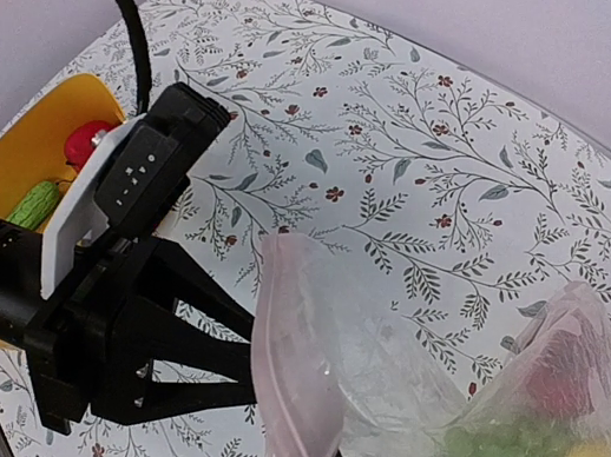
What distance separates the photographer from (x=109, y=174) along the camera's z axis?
0.392ft

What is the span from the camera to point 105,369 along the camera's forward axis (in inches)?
5.36

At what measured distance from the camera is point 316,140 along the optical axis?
1.381ft

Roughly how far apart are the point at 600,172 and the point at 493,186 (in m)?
0.128

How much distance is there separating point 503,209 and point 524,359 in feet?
0.459

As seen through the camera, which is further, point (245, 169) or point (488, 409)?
point (245, 169)

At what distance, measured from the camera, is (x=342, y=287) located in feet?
1.108

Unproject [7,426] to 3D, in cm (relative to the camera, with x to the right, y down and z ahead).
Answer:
(-35.4, 23.2, 34.4)

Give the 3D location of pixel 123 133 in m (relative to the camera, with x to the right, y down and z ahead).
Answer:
(-0.058, -0.030, 0.117)

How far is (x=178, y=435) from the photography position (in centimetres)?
31.4

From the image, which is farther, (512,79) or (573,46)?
(512,79)

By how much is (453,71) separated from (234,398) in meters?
0.424

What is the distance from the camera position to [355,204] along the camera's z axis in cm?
37.8

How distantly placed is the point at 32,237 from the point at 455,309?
30.6 cm

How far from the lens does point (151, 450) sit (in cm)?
31.1

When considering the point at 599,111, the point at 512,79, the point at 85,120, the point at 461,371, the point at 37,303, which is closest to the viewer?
the point at 37,303

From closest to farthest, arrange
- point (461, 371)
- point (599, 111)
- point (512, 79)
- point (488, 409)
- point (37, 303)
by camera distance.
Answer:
point (37, 303) < point (488, 409) < point (461, 371) < point (599, 111) < point (512, 79)

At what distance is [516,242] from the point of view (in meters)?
0.328

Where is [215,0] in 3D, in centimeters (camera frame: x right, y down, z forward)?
(-15.5, -39.4, 60.7)

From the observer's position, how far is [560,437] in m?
0.241

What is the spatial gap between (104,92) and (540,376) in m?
0.511

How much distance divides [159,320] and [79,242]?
0.053 m

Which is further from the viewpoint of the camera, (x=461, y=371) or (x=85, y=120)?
(x=85, y=120)
